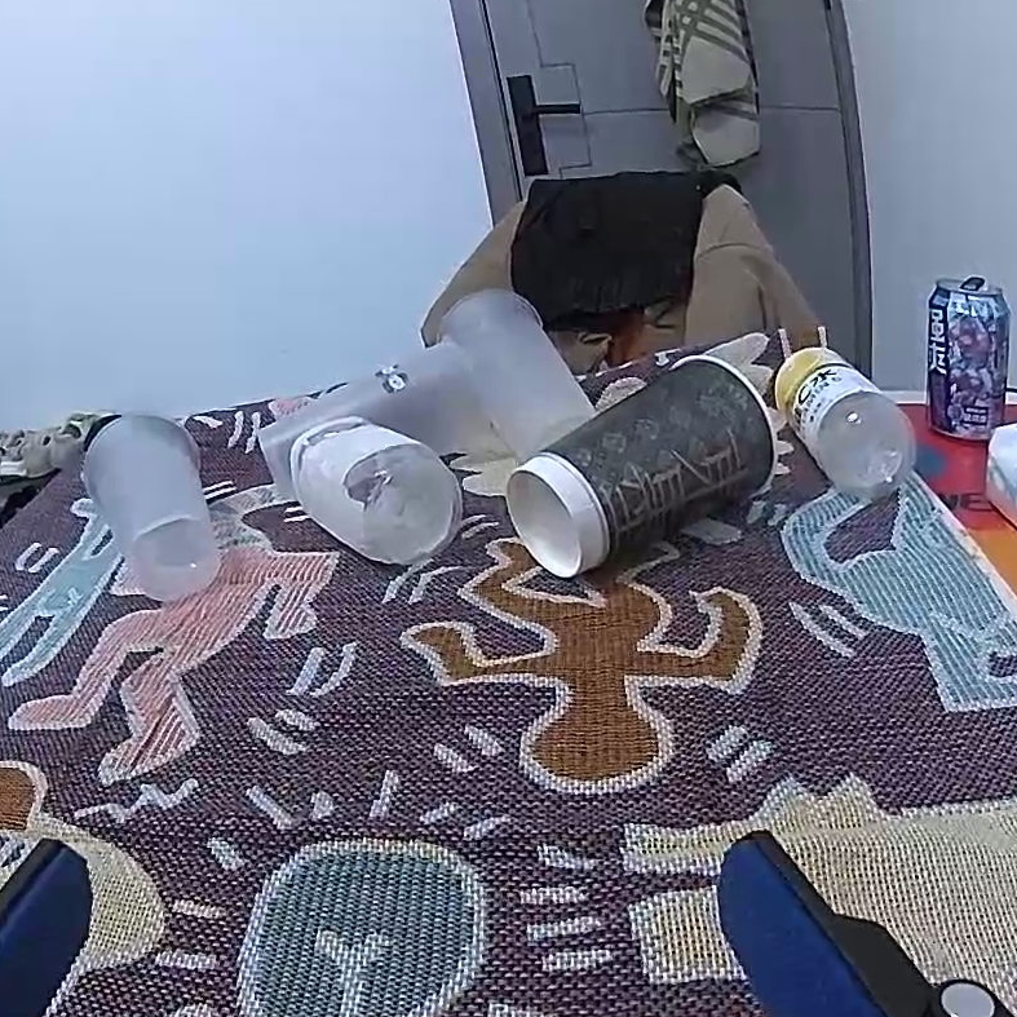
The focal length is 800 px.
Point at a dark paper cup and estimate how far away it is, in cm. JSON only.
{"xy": [684, 446], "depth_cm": 38.3}
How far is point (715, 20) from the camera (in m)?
1.20
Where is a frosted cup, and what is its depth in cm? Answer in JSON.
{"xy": [138, 458], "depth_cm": 50.9}
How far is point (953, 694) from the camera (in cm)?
27.2
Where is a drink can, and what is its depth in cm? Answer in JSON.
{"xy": [971, 318], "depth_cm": 42.3}
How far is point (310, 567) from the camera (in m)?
0.47
